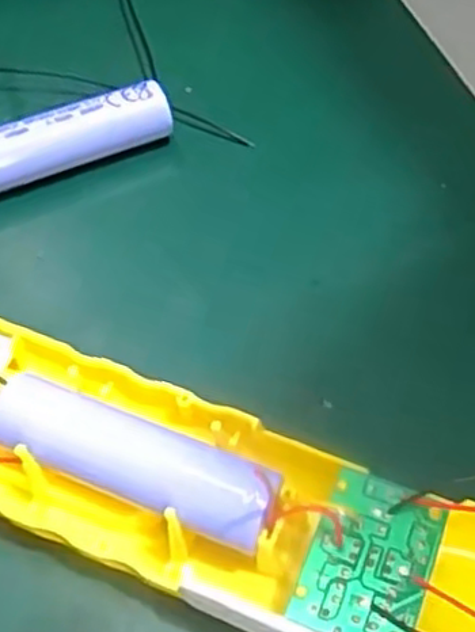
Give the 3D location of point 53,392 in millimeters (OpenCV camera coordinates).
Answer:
(-41, 17, 188)

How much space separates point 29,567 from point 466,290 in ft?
0.457

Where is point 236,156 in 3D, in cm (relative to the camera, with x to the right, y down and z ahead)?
(0.0, -5.3, 26.5)

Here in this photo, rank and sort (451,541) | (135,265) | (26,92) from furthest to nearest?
(26,92)
(135,265)
(451,541)

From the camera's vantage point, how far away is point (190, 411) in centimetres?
19.4

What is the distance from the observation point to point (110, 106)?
25.0 cm

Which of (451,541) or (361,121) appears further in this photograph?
(361,121)

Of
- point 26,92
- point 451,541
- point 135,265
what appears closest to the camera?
point 451,541

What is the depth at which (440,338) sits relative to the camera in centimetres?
22.8

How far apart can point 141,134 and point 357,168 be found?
7.0 centimetres

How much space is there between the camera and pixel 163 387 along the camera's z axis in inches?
7.76

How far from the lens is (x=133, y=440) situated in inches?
7.17

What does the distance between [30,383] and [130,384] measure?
0.024 metres

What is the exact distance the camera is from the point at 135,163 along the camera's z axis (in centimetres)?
26.3

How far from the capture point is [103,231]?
0.254m

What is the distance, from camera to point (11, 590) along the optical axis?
7.65 inches

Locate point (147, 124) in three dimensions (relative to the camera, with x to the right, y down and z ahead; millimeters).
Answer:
(-28, -61, 253)

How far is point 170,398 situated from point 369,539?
0.190ft

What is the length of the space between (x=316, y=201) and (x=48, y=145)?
84mm

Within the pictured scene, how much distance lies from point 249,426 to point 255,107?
12.8 cm

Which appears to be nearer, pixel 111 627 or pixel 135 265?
pixel 111 627

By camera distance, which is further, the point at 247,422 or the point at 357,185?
the point at 357,185

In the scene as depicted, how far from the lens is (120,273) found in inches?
9.76
